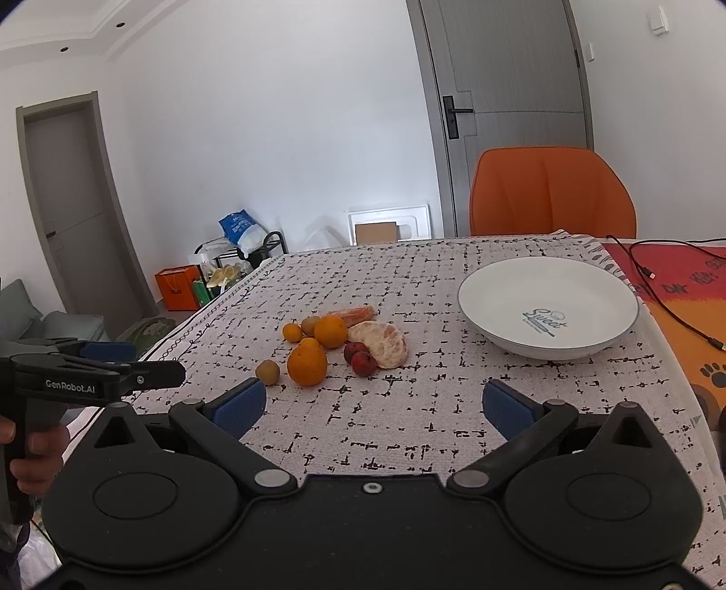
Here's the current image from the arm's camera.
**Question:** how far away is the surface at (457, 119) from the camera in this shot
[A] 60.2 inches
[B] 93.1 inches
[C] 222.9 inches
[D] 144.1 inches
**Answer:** A

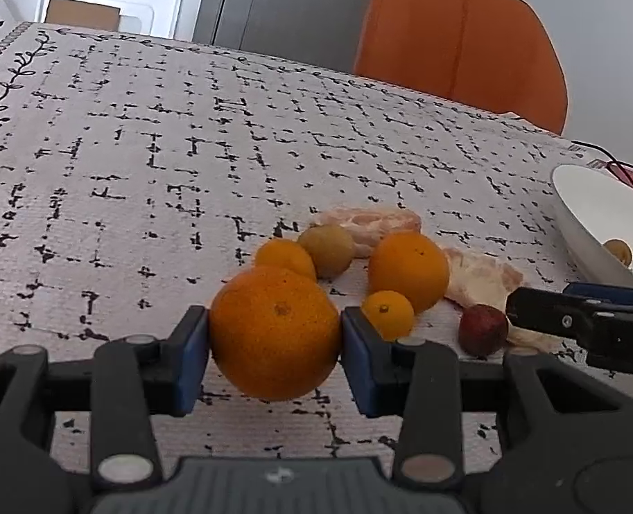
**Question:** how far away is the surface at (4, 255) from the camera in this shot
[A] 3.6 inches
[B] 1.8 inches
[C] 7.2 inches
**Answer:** C

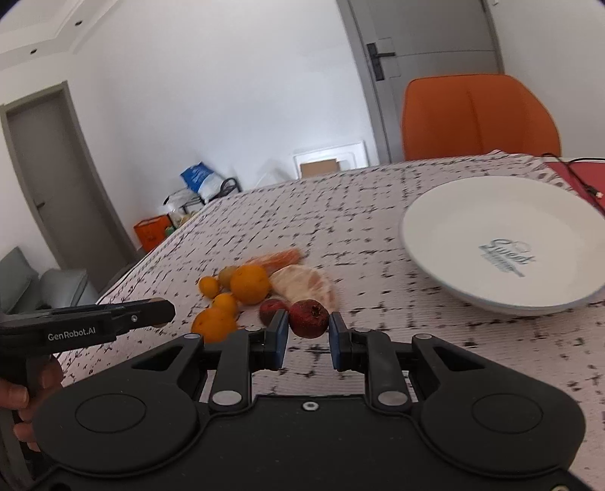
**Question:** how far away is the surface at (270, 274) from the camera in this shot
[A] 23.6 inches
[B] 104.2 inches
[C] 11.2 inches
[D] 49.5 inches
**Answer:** C

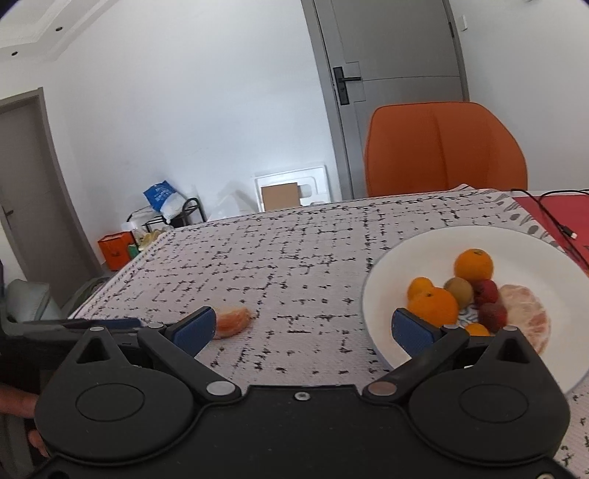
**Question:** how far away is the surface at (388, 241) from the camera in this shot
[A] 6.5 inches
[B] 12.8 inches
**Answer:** B

